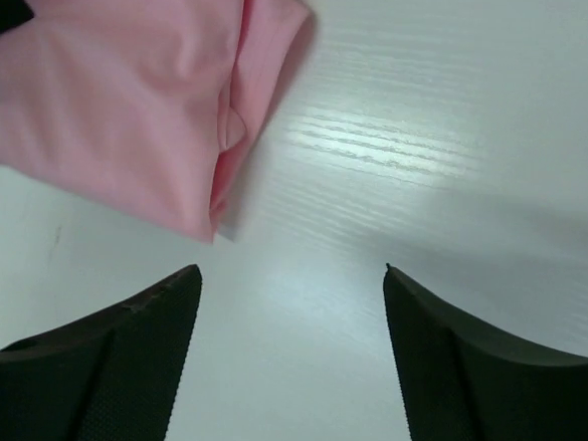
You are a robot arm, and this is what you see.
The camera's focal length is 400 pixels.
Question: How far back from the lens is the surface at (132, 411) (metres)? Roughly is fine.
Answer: 0.09 metres.

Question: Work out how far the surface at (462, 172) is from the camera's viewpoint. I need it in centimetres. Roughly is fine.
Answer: 19 centimetres.

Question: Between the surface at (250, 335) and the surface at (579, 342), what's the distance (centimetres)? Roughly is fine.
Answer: 19 centimetres.

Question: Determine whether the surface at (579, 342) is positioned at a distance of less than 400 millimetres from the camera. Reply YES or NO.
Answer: YES.

